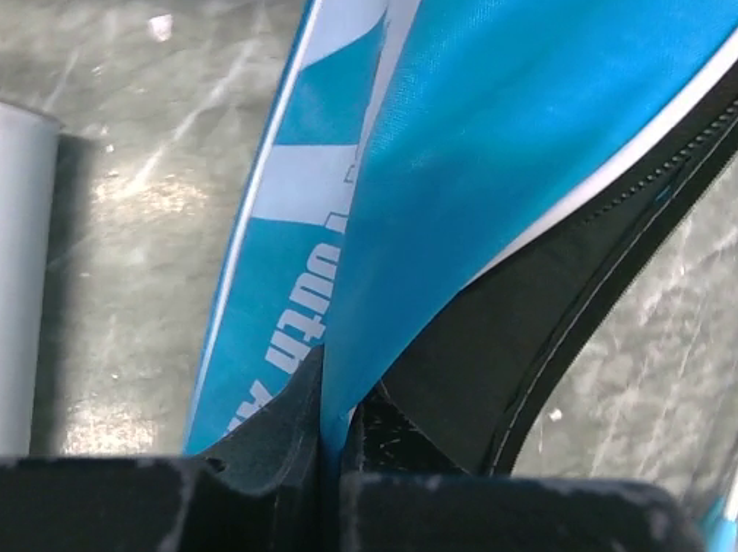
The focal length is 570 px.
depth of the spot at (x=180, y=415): 0.246 m
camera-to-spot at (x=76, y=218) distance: 0.230 m
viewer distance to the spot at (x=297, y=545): 0.060 m
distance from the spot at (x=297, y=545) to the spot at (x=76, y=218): 0.210 m
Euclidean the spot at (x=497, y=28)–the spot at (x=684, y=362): 0.268 m
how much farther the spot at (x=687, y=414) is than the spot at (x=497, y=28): 0.204 m
